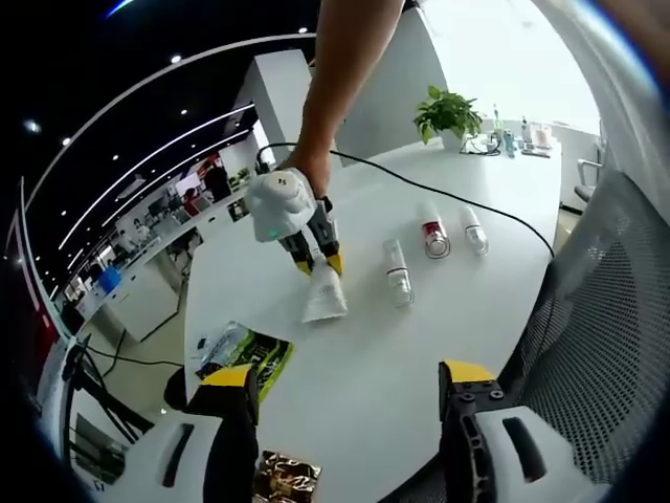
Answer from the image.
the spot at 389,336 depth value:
23 centimeters
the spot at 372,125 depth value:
291 centimeters
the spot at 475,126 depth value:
84 centimeters
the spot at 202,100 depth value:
255 centimeters
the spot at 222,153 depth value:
435 centimeters
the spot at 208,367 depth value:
26 centimeters
